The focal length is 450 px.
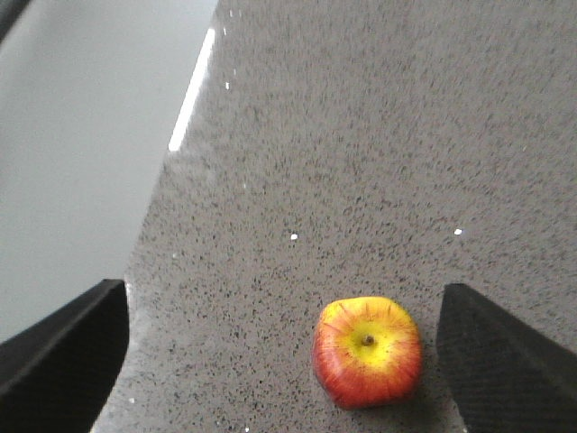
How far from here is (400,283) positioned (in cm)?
34.7

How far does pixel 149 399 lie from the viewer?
1.009 ft

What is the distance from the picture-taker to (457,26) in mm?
506

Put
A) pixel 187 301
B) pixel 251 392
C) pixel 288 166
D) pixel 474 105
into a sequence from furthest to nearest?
pixel 474 105 → pixel 288 166 → pixel 187 301 → pixel 251 392

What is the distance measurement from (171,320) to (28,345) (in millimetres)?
261

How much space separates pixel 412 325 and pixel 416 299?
2.98 inches

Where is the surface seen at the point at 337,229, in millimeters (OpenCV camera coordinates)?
(43, 23, 373)

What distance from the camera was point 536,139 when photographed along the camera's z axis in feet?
1.37

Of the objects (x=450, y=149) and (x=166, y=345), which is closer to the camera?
(x=166, y=345)

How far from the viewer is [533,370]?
3.05 inches

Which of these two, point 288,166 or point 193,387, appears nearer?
point 193,387

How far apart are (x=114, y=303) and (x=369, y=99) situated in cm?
38.5

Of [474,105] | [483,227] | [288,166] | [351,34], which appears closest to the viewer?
[483,227]

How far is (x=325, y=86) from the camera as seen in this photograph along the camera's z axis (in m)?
0.46

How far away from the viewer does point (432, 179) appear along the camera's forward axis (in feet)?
1.30

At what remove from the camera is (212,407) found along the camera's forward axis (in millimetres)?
304

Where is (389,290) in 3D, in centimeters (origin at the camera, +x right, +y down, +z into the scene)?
(7.9, 6.9, 34.4)

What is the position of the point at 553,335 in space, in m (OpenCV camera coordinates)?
(0.193, 0.096, 0.324)

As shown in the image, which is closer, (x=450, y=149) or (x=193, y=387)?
(x=193, y=387)

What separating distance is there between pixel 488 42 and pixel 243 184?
0.32 meters

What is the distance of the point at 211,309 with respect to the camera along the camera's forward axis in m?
0.34

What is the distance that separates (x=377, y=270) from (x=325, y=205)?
0.07 meters

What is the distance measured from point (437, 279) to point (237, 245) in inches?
6.34
